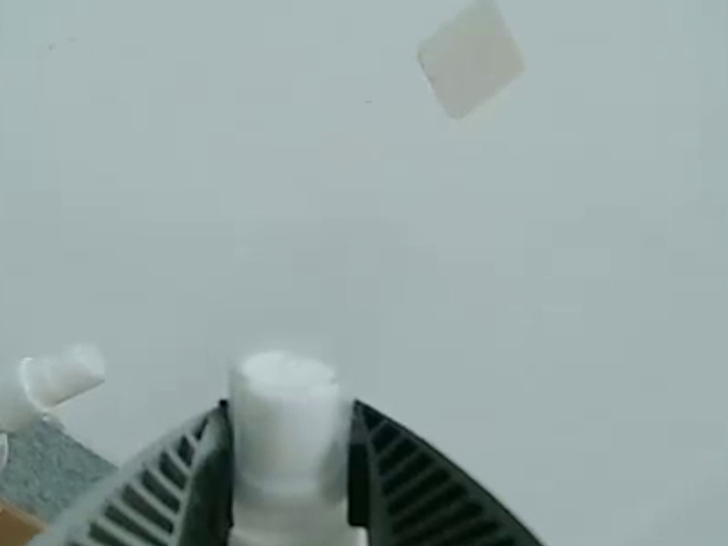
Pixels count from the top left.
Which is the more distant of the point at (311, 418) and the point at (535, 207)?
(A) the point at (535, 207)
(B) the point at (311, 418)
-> (A)
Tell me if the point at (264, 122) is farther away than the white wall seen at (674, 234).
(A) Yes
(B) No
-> (B)
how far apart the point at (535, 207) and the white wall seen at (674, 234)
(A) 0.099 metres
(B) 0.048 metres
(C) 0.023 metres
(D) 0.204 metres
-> (A)
